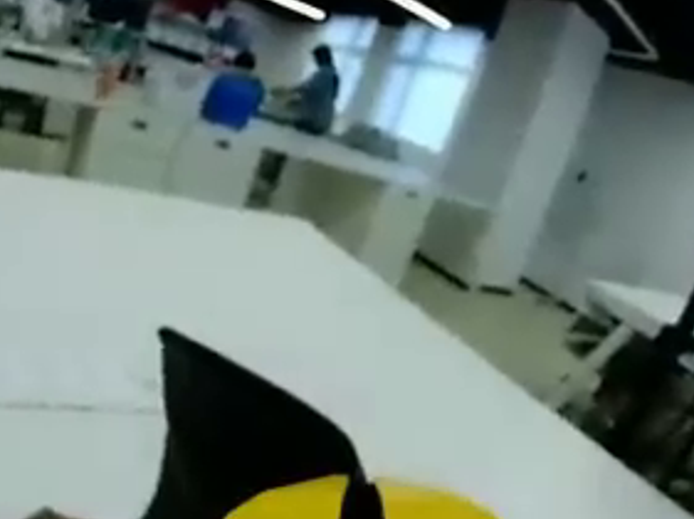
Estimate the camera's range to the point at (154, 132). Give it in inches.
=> around 84in
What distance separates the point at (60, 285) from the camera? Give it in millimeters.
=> around 497mm
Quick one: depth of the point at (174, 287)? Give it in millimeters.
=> around 599mm
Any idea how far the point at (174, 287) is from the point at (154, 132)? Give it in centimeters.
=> around 175cm
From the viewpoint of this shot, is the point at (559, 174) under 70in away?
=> nope
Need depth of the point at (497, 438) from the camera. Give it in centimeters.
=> around 52cm
